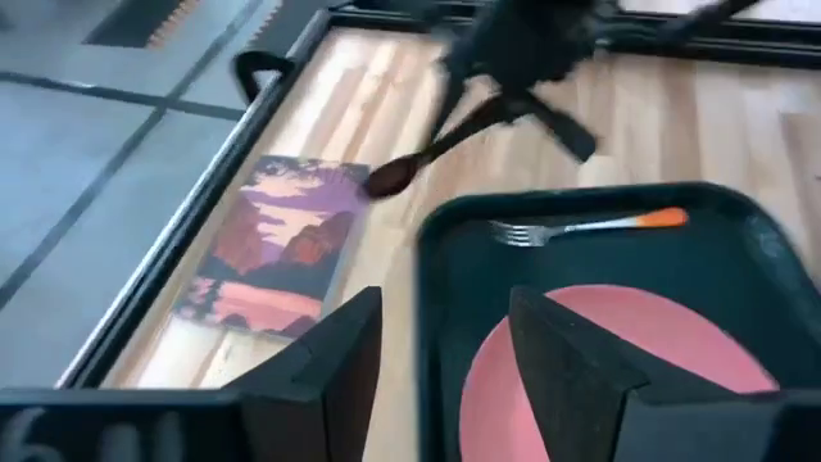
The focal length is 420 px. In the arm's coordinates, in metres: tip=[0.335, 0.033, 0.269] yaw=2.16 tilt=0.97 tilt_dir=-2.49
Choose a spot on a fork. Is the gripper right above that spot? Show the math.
Fork: pixel (515, 235)
Where the gripper would land: (460, 455)
Offset right in the image ≈ 0.072 m
Offset up in the image ≈ 0.207 m
Image right, in the arm's axes = (cos(yaw), sin(yaw)) = (cos(2.16), sin(2.16)) = (-0.556, 0.831)
Image up, in the arm's axes = (-sin(yaw), cos(yaw)) = (-0.831, -0.556)
Move = offset right · image right + offset up · image up = 0.072 · (-0.556, 0.831) + 0.207 · (-0.831, -0.556) = (-0.212, -0.055) m
Goal = tip + move = (0.335, 0.033) + (-0.212, -0.055) = (0.123, -0.022) m
Distance to move = √((-0.212)² + (-0.055)²) = 0.219 m
Lined up (within 0.02 m)? 0.219 ≥ 0.02, so no
